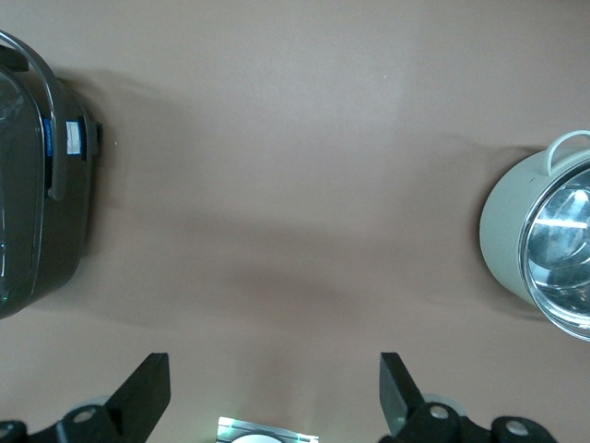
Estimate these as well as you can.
How far into the scene is the surface at (146, 161), counting from the camera? Give it in cm. Number only. -> 58
What's the front-to-back distance from the surface at (271, 15) to the surface at (202, 387), relative to the camera? Give it in cm. Number only. -> 14
For this image, is the surface at (134, 177) less than 100 cm away from the camera? Return a boolean. -> true
what is distance between the surface at (49, 320) and the surface at (334, 257)
Give it in cm. Number only. -> 53
Tell me the distance from the viewpoint to the surface at (428, 327). Give it in cm. Number only. -> 63
Estimate how far the surface at (134, 177) lies from the surface at (146, 161) in the physical scene. Give it in cm. Number only. -> 4
Need depth of the surface at (334, 257) from the camera. Give it in cm. Number only. -> 61
